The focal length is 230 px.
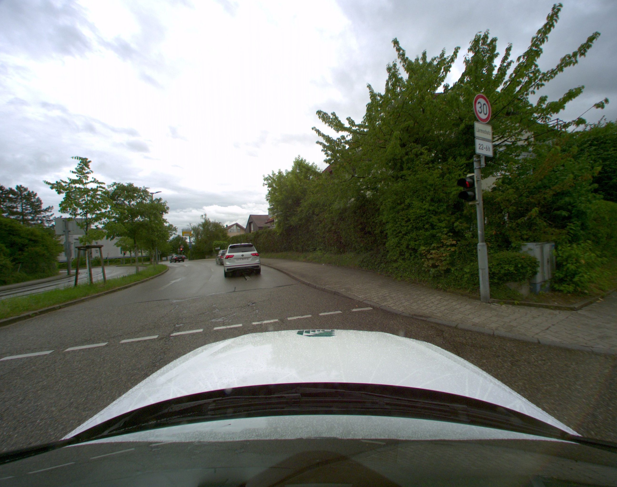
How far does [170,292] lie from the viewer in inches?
319

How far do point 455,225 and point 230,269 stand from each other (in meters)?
9.07

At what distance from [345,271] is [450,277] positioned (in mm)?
4238

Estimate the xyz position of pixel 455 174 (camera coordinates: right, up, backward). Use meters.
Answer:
(3.93, 1.84, -6.37)

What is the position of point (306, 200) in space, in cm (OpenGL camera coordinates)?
(-54, 340, -1899)

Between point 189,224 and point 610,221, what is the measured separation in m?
64.0

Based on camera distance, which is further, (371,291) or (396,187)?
(396,187)

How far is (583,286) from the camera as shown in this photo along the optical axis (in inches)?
215

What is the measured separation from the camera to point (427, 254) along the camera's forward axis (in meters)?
7.31

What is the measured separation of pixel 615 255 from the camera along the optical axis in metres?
9.95

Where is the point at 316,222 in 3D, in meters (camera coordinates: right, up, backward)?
(0.28, 1.34, -15.71)

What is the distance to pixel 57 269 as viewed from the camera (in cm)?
3179

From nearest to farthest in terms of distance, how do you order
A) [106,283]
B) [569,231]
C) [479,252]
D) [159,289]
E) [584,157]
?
[479,252] → [569,231] → [584,157] → [159,289] → [106,283]

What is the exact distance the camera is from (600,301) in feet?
16.3

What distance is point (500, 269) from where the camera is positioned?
16.3 feet

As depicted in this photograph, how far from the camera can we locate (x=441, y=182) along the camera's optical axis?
6690 mm

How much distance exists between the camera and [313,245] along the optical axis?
16775 mm

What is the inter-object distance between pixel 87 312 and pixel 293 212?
14754mm

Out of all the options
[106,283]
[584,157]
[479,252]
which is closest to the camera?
[479,252]

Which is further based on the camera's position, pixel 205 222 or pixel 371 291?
pixel 205 222

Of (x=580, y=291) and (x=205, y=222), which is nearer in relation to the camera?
(x=580, y=291)

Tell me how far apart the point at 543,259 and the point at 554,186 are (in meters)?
1.83

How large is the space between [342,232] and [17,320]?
11.0 metres
